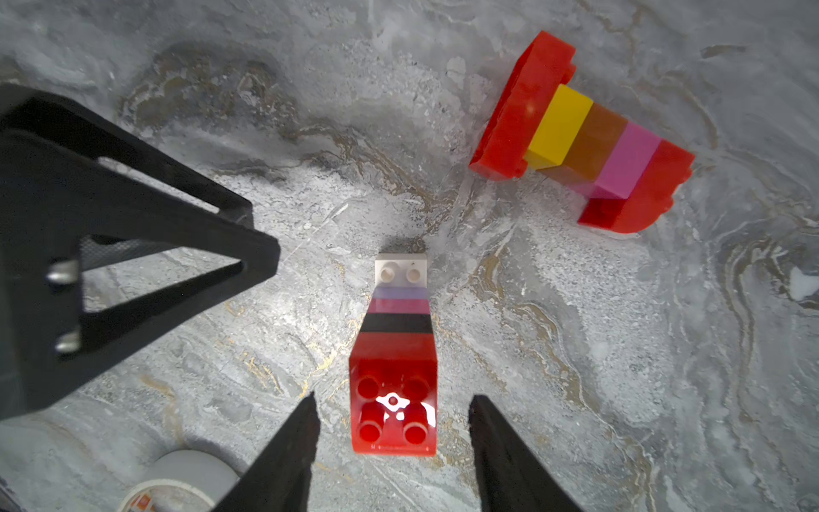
(1) Which way would a fan aimed from the red lego brick located at column 393, row 359 at the tape roll push the air, right or left as seen by the camera?
Solution: Left
(2) If the image is covered over from the bottom upward, is the tape roll hidden before the red lego brick located at column 393, row 359?
Solution: Yes
(3) If y coordinates were measured upward from the bottom edge of the photo, which of the red lego brick located at column 393, row 359 or the tape roll would have the larger y?
Solution: The red lego brick
(4) If the image were flipped only top to bottom, which side of the tape roll would the red lego brick located at column 393, row 359 be on, left or right?
Solution: Right
(5) Dragging both straight at the camera, does the tape roll reach it before the red lego brick located at column 393, row 359?
Solution: No
(6) If a photographer sorted just the tape roll and the red lego brick located at column 393, row 359 into near and far layers, would the red lego brick located at column 393, row 359 go in the background or the foreground?
Solution: The foreground
